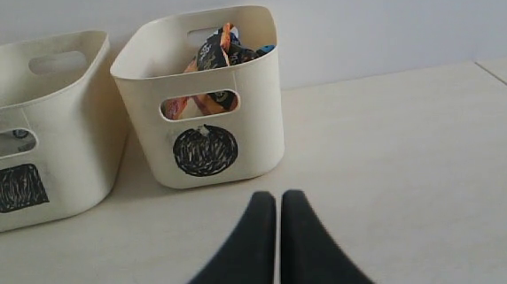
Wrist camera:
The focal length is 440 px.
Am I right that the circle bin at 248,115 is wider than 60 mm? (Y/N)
Y.
